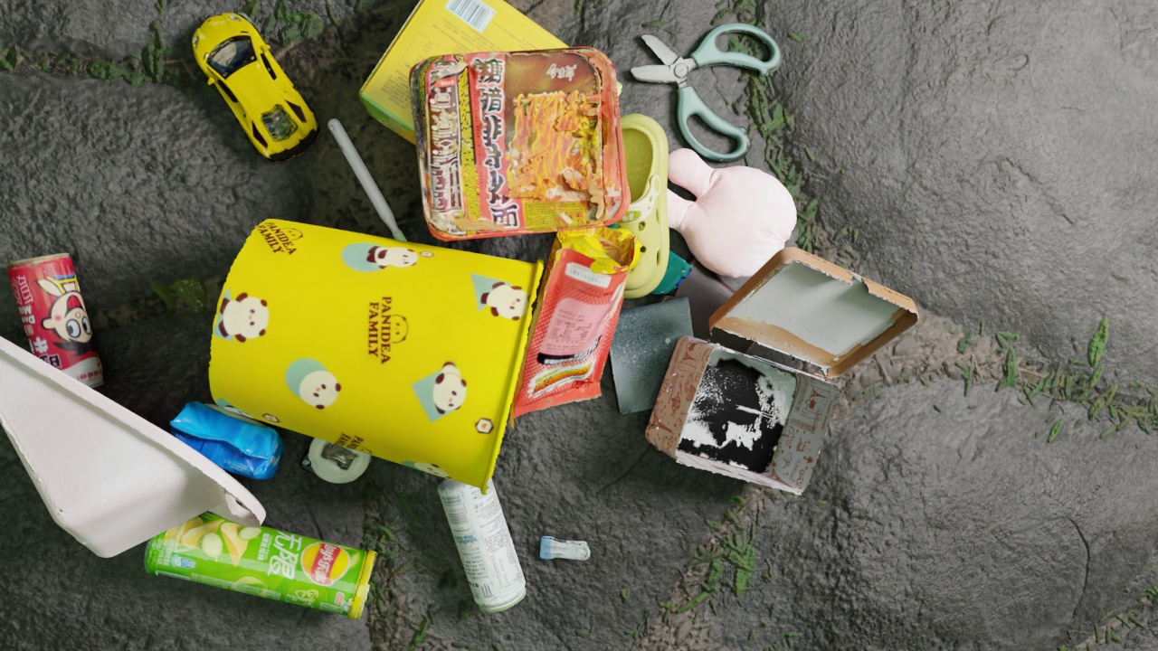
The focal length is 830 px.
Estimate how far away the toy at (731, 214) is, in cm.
89.6
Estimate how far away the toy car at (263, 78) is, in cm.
81.5
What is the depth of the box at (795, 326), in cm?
87.0
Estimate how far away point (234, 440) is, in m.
0.77
